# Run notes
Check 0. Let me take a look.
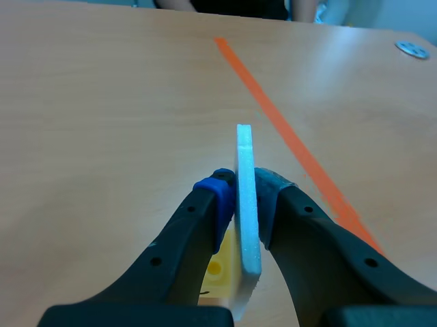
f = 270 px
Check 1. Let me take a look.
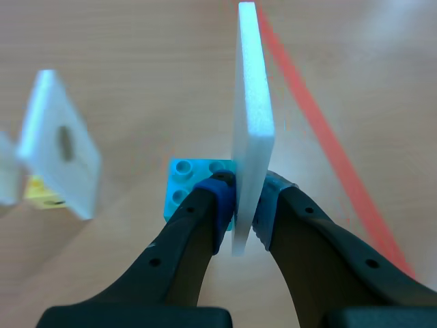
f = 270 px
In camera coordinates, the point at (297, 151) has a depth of 24.2 cm.
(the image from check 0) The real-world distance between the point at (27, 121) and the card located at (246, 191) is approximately 22.0 cm.
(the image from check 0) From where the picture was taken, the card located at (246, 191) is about 9.5 cm away.
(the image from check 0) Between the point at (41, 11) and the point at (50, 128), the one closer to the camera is the point at (50, 128).
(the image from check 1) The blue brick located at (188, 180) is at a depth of 13.3 cm.
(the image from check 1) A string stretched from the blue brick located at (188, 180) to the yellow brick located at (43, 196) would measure 10.7 cm.
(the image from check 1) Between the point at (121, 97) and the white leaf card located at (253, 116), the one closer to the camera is the white leaf card located at (253, 116).
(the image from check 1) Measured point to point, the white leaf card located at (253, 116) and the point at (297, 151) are 18.7 cm apart.
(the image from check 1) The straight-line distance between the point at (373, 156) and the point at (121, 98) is 24.4 cm.
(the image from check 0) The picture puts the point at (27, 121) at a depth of 22.4 cm.
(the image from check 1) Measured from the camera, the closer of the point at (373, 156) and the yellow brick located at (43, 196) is the yellow brick located at (43, 196).
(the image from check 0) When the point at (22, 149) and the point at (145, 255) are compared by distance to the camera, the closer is the point at (145, 255).
